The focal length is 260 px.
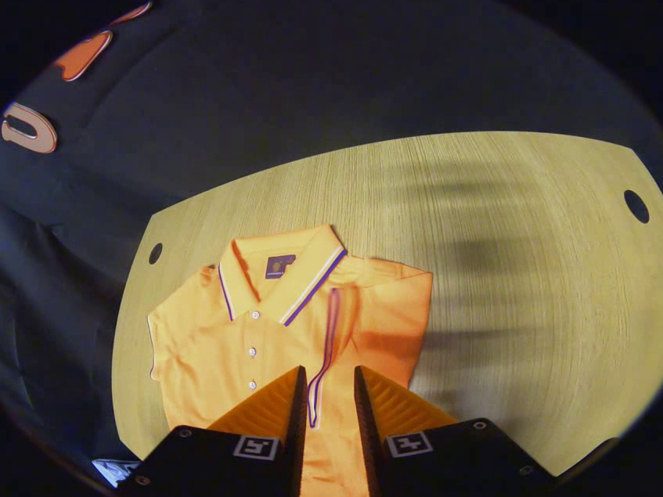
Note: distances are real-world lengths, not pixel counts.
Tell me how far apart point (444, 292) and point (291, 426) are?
0.165m

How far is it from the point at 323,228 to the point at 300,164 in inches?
5.51

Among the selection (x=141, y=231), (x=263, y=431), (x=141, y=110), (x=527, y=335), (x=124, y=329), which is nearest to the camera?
(x=263, y=431)

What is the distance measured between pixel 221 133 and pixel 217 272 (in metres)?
0.212

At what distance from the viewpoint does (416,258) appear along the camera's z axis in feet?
0.713

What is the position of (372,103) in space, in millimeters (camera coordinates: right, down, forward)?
(46, -179, 229)

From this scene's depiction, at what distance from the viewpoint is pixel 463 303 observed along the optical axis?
0.595 ft

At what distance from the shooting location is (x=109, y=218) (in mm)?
416

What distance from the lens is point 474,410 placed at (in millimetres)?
134

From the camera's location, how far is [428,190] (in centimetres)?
24.2

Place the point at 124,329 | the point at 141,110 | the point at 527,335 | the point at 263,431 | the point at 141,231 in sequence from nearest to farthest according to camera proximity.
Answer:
the point at 263,431 < the point at 527,335 < the point at 141,110 < the point at 124,329 < the point at 141,231

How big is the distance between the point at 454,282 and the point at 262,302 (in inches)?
7.28

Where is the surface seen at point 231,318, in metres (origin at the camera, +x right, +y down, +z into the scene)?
(-0.112, 0.087, 0.256)

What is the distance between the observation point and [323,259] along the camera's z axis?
24.0cm

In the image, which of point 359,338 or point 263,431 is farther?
point 359,338

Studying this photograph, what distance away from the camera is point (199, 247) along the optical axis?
354 millimetres

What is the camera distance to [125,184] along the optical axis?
38.5 cm

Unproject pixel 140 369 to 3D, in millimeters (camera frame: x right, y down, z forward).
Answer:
(-334, 234, 294)

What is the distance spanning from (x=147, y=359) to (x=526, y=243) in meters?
0.541

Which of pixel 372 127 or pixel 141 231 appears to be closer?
pixel 372 127

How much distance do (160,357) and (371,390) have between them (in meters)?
0.350

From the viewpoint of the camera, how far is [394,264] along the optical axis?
0.219 m

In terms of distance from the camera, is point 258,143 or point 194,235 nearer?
point 258,143
